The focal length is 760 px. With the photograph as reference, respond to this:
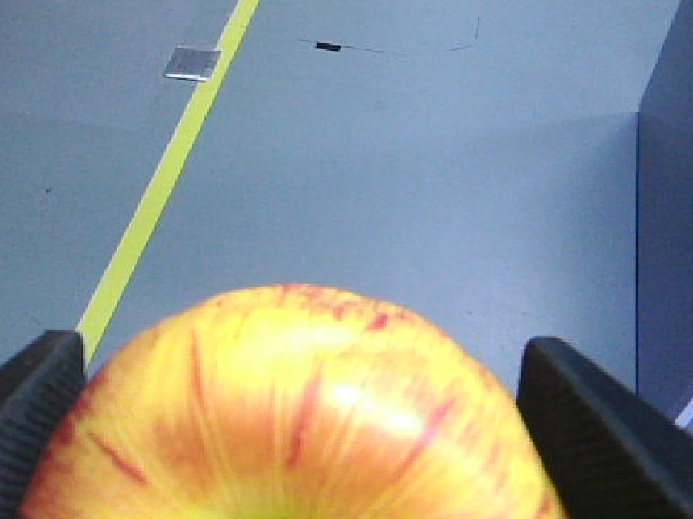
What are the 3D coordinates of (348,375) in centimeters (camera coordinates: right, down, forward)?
(0.0, 1.5, 10.0)

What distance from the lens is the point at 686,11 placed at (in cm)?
135.1

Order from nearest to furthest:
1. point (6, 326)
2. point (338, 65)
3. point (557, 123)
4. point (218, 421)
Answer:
point (218, 421) → point (6, 326) → point (557, 123) → point (338, 65)

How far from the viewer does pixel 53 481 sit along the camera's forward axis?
3.94 inches

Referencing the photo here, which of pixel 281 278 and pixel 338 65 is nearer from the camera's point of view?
pixel 281 278

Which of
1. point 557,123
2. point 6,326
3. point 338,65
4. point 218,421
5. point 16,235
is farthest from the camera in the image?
point 338,65

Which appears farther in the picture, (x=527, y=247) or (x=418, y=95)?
(x=418, y=95)

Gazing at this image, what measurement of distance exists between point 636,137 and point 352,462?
1.672 m

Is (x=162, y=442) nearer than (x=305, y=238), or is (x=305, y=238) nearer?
(x=162, y=442)

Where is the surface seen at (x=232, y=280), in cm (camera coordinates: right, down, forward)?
(-22.2, 4.1, 147.1)

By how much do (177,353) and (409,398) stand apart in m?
0.031

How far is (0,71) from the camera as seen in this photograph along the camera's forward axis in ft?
5.981

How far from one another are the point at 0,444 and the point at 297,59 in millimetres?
1786

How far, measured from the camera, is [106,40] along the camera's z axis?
187.3 centimetres

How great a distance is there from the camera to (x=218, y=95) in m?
1.749

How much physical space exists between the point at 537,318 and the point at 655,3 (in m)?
0.952

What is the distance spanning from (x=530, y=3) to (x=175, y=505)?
1966 mm

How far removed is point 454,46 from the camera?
1.805m

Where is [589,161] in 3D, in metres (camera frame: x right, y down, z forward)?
(0.502, -0.204, 1.597)

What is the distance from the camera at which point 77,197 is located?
159.8cm

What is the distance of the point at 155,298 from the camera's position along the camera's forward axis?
145.6cm

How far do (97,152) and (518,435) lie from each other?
1.683 meters

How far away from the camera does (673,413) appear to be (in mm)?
1134
